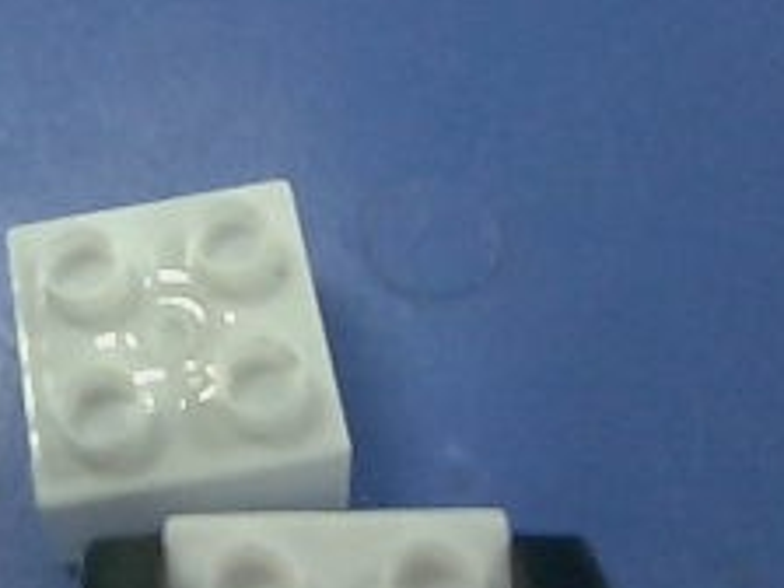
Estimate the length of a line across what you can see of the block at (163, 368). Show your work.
Physical size ~ 3.1 cm
Endpoints: (27, 394), (323, 339)
Size in the image = sqrt((323 - 27)**2 + (394 - 339)**2) = 301 px
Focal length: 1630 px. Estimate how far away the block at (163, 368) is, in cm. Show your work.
Distance from the camera = focal length * physical size / size in the image = 1630 * 3.1 / 301 = 16.8 cm
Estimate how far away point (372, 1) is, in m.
0.22
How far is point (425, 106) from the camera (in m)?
0.21
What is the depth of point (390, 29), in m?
0.21
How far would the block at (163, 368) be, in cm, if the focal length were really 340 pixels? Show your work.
Distance from the camera = focal length * physical size / size in the image = 340 * 3.1 / 301 = 3.5 cm
